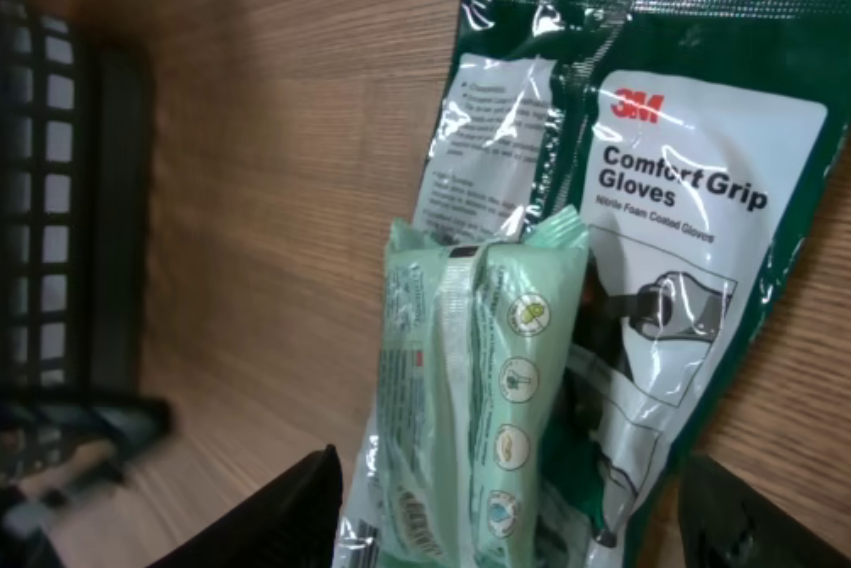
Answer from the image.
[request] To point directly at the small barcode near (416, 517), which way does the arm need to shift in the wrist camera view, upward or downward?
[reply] Down
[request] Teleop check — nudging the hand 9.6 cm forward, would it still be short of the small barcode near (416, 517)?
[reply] Nope
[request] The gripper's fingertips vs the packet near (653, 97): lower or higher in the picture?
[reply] Lower
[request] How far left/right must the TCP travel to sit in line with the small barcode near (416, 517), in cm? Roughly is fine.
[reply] Left 3 cm
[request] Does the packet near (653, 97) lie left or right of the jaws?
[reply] Right
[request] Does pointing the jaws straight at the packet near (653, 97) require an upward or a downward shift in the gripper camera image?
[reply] Up
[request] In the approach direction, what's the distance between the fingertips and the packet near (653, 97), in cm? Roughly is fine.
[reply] 9 cm
